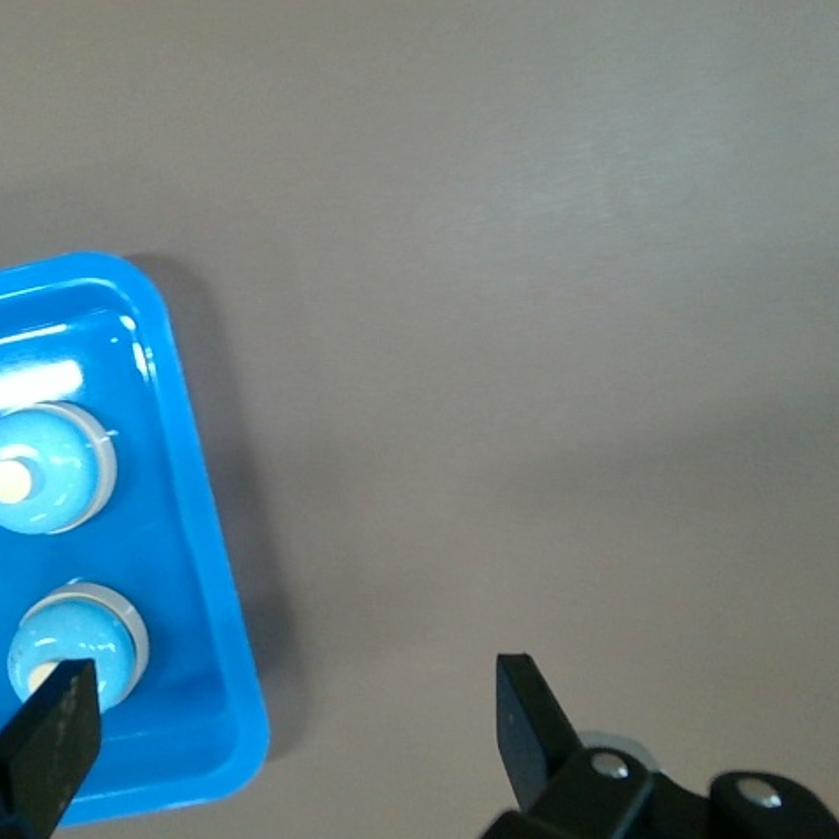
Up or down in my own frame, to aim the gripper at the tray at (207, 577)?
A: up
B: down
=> B
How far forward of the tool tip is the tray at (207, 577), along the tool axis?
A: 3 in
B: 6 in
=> B
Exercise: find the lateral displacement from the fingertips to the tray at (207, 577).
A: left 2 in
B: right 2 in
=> A
